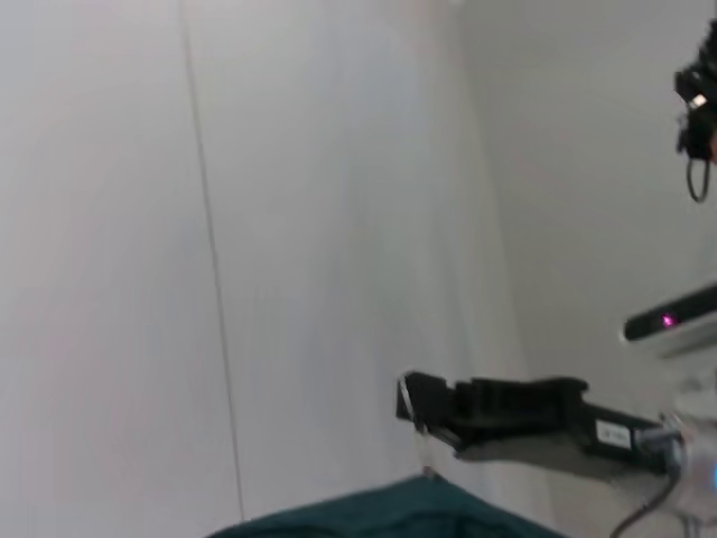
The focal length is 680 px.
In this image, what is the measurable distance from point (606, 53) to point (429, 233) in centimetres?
75.9

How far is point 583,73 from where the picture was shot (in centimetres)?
166.1

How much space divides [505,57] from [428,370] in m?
0.991

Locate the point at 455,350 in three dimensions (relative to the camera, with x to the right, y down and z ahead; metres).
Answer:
(0.188, 0.141, 1.232)

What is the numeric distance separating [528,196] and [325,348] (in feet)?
3.267

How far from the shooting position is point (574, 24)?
1685mm

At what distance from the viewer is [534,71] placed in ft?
5.615

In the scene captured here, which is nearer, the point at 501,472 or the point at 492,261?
the point at 501,472

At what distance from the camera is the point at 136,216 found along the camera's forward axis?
61.3cm

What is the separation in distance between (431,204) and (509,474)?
549 millimetres

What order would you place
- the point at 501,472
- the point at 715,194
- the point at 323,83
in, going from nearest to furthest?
1. the point at 323,83
2. the point at 501,472
3. the point at 715,194

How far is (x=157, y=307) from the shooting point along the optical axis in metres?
0.609

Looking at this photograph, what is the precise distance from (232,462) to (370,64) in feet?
2.545

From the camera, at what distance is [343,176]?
0.996m

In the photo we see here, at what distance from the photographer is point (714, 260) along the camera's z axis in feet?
4.898

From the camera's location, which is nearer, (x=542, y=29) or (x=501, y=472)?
(x=501, y=472)

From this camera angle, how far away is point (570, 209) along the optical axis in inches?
64.23

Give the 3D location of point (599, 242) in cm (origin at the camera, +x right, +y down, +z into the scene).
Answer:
(57.8, -6.9, 159.5)

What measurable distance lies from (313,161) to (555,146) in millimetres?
935

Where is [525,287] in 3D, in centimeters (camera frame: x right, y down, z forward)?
(42.2, 3.6, 165.0)

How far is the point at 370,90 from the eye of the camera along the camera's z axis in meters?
1.159

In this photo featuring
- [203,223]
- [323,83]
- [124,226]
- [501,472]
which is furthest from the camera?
[501,472]

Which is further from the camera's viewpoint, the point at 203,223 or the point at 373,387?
the point at 373,387
